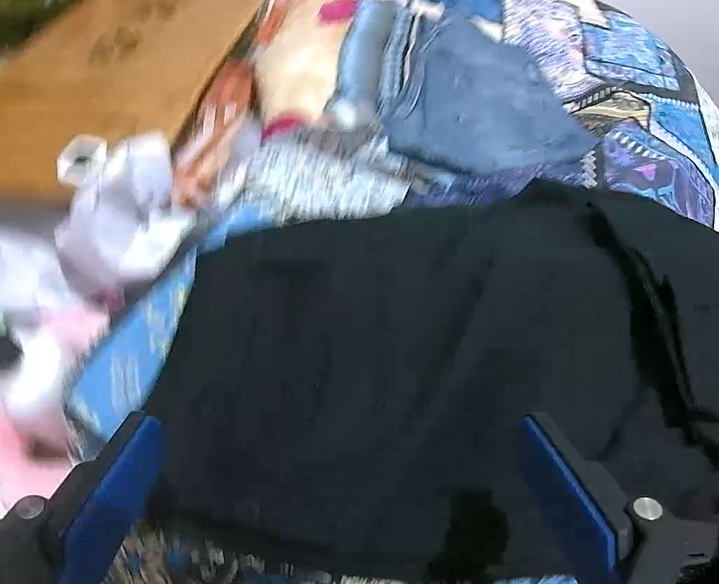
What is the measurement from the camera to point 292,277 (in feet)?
0.784

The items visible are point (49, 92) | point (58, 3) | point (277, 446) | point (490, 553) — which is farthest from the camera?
point (58, 3)

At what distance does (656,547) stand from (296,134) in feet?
1.142

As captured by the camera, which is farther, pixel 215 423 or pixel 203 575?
pixel 215 423

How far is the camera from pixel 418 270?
24.1 cm

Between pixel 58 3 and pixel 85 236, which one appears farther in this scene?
pixel 58 3

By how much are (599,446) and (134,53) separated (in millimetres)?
599

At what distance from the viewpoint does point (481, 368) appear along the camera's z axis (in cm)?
19.2

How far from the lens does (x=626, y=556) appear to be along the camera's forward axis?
0.184 ft

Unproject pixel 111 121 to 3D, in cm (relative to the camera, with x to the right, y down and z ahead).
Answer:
(-24.9, -17.5, 36.4)

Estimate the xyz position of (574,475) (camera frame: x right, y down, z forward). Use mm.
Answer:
(47, 39, 80)

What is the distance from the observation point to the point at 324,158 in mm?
346

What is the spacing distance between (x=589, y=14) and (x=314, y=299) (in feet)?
2.644

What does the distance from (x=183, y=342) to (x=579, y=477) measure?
0.202 metres

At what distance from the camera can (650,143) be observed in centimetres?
36.9

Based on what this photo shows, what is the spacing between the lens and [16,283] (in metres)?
0.339

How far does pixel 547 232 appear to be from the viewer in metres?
0.244

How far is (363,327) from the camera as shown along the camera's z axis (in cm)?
21.9

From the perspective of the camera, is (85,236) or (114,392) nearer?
(114,392)

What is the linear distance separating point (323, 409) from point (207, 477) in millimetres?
59

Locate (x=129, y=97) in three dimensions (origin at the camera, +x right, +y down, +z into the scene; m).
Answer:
(-0.246, -0.213, 0.388)

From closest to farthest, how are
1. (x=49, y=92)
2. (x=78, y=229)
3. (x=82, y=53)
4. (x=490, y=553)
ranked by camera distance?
(x=490, y=553) → (x=78, y=229) → (x=49, y=92) → (x=82, y=53)

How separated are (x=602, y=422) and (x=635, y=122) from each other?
0.381m
